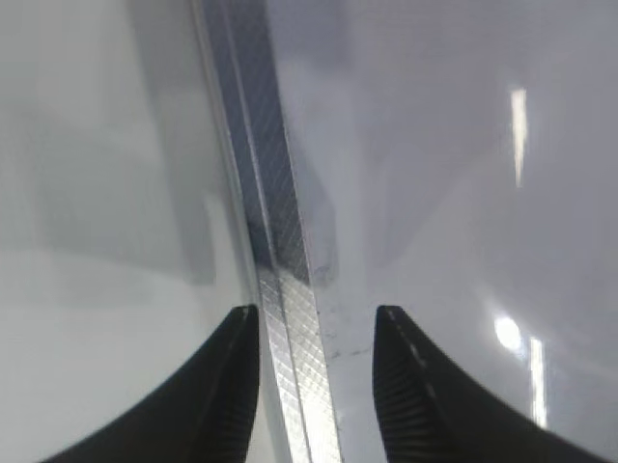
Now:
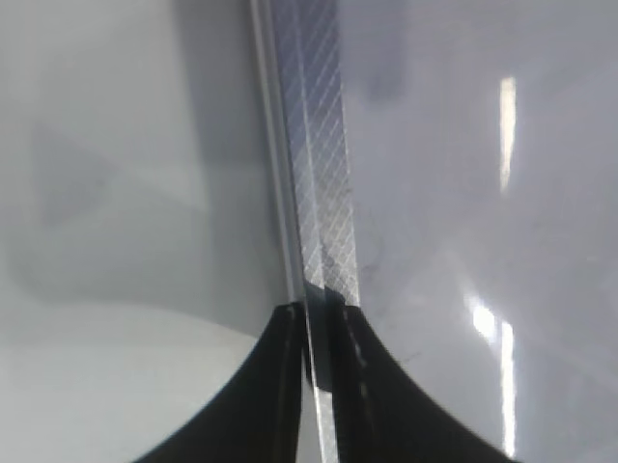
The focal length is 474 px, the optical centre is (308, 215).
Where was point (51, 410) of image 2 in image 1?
[83, 381]
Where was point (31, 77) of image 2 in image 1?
[66, 101]
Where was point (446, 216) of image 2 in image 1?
[425, 211]
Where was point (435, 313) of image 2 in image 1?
[420, 299]
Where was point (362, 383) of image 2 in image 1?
on the gripper
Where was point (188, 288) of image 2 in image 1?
[197, 276]
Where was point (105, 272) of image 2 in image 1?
[127, 262]
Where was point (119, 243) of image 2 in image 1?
[138, 237]
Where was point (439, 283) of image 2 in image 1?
[423, 272]
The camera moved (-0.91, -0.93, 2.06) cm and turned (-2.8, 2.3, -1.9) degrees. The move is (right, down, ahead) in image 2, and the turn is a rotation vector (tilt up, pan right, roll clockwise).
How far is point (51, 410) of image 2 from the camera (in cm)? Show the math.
Match in image 1: (83, 381)
Lens distortion: small
With the camera's turn undone = (83, 381) rotated by (2.8, -2.3, 1.9) degrees = (58, 351)
Disparity in y = 351 - 410 = -59 px
Pixels from centre = 351 - 215 = 136 px
Depth = (focal length * move down - pixels from centre * move ahead) / disparity = (474 * (-0.93) - 136 * 2.06) / (-59) = (-440.82 - 280.16) / (-59) = -720.98 / (-59) = 12.2 cm
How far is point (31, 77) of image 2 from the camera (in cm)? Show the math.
Match in image 1: (66, 101)
Lens distortion: small
With the camera's turn undone = (66, 101) rotated by (2.8, -2.3, 1.9) degrees = (42, 65)
Disparity in y = 65 - 77 = -12 px
Pixels from centre = 65 - 215 = -150 px
Depth = (focal length * move down - pixels from centre * move ahead) / disparity = (474 * (-0.93) - (-150) * 2.06) / (-12) = (-440.82 - (-309)) / (-12) = -131.82 / (-12) = 11.0 cm
